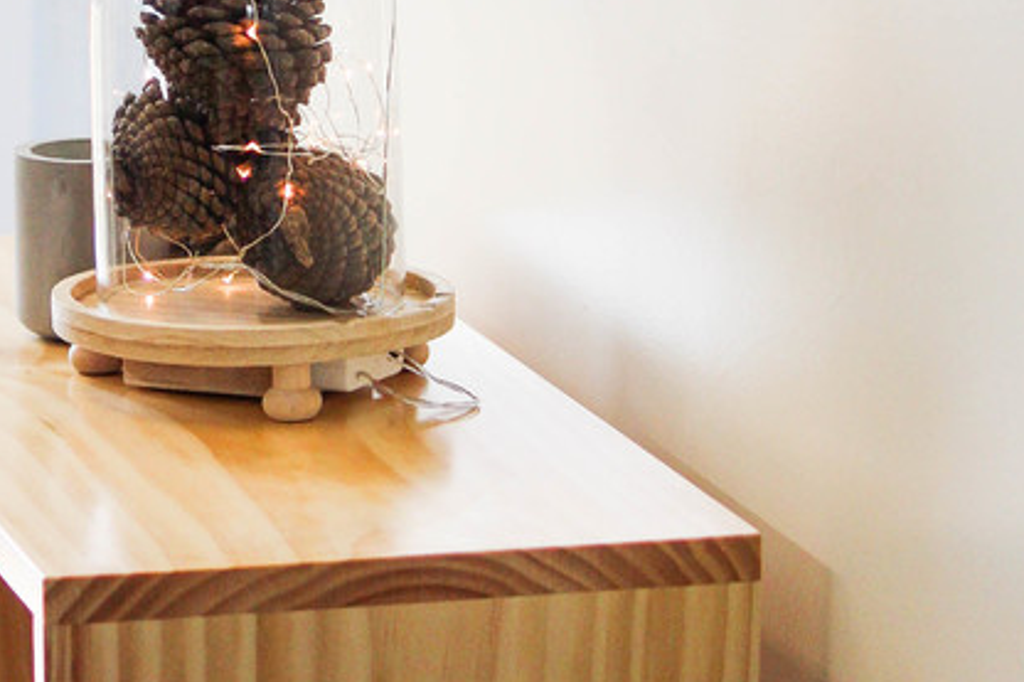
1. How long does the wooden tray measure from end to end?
0.20 m
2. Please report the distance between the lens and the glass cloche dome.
2.29 m
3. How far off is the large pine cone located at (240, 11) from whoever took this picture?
2.29 m
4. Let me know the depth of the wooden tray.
2.23 m
